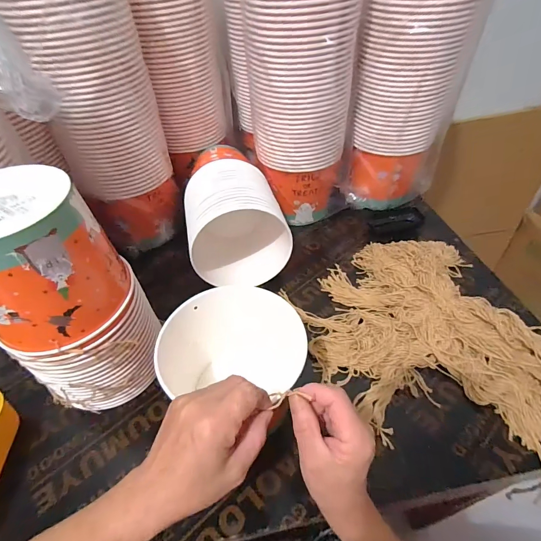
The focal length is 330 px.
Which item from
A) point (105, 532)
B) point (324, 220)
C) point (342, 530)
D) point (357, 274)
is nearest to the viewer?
point (105, 532)

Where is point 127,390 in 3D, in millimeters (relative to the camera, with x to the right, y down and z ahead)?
(-196, 165, 438)

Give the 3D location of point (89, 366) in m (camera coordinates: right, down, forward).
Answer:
(-0.210, 0.111, 0.369)

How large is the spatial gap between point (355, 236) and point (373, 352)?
284 millimetres

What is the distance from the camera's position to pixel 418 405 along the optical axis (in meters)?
0.435

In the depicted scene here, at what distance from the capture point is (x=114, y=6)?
45.3 cm

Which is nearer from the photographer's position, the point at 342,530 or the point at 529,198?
the point at 342,530

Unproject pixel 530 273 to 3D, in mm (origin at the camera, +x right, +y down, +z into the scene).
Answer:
(1004, 16, 1338)

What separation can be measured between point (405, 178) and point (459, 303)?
317mm

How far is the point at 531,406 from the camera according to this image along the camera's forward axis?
417 mm

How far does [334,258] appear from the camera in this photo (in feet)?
2.106

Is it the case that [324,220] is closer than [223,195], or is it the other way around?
[223,195]

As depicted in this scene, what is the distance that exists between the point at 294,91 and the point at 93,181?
1.154ft

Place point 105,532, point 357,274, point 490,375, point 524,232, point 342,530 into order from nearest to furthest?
point 105,532, point 342,530, point 490,375, point 357,274, point 524,232

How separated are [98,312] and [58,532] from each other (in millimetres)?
195

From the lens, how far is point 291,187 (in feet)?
2.118

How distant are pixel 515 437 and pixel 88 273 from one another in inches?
20.52

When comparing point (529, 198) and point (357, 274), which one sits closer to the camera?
point (357, 274)

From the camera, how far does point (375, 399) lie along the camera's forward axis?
0.434m

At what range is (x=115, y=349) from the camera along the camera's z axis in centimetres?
38.4

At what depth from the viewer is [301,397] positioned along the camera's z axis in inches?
11.80

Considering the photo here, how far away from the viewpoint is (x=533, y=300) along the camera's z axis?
1351 mm

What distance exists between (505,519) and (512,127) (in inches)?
53.63
